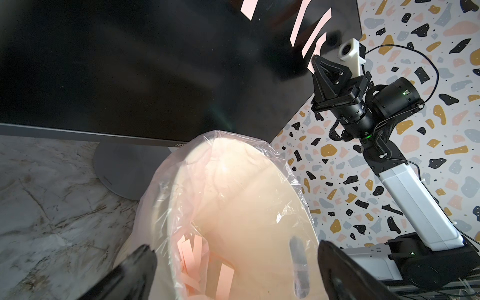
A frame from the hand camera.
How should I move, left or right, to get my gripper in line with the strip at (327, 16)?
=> The strip at (327, 16)? right.
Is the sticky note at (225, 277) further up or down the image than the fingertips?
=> The sticky note at (225, 277) is further down in the image.
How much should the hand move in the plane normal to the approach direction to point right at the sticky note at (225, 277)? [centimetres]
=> In the gripper frame, pointing the fingers straight at the sticky note at (225, 277) calls for a shift of 1.6 cm to the left and 16.4 cm down.
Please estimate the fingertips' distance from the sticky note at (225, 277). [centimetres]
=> I'd put it at 18.3 cm.
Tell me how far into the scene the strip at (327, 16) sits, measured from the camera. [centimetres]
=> The camera is 28.2 cm from the strip at (327, 16).
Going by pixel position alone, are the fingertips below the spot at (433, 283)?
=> No.
